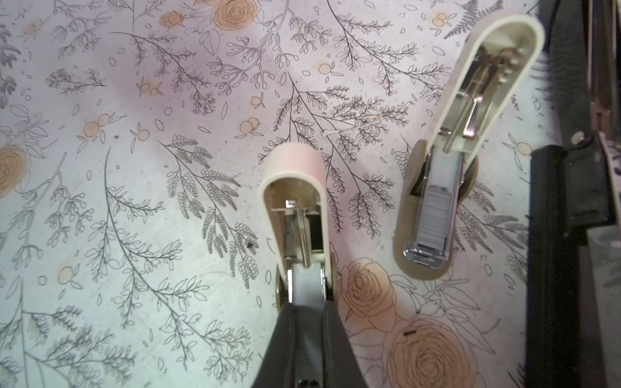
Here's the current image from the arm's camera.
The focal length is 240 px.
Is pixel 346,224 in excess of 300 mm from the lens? no
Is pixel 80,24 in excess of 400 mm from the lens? no
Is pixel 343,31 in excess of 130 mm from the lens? yes
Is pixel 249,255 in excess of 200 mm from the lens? no
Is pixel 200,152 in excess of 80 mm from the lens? yes
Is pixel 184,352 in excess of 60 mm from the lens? yes
